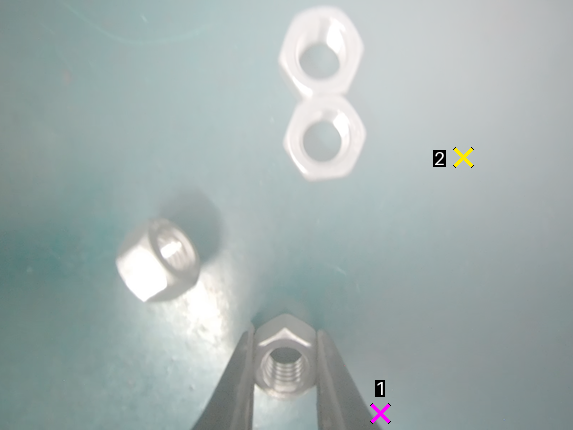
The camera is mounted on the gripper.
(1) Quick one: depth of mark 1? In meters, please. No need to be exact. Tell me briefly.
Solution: 0.10 m, roughly.
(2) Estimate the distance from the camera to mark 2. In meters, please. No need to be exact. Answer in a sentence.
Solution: It's roughly 0.09 m from the lens.
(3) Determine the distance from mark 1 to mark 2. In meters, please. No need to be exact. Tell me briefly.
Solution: 0.10 m or so.
